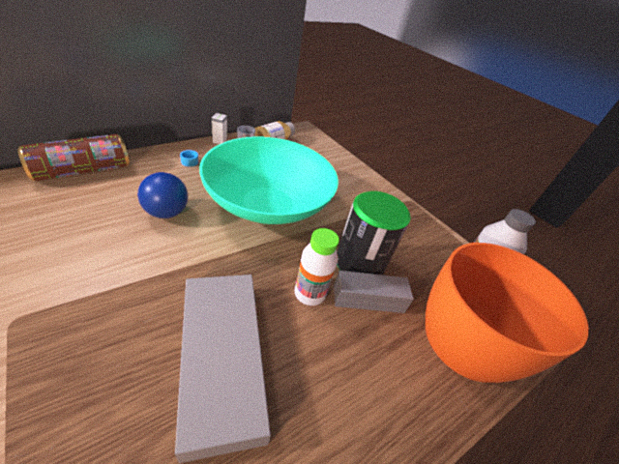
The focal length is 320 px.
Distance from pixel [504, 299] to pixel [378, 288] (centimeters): 17.0 centimetres
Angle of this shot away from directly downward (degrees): 48 deg
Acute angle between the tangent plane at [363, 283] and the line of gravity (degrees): 90 deg
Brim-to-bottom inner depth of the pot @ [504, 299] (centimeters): 10.0 centimetres
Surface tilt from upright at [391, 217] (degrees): 90 deg
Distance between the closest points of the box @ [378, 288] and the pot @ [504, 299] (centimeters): 1.7 centimetres
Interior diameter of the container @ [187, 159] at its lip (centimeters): 2.6 centimetres
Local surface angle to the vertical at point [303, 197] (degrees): 57 deg
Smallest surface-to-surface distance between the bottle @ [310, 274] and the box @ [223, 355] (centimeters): 5.5 centimetres
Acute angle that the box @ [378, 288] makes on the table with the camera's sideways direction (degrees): 0 deg
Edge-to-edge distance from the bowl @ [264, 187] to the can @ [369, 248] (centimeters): 4.3 centimetres
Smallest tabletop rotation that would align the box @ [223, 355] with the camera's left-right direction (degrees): 78 deg
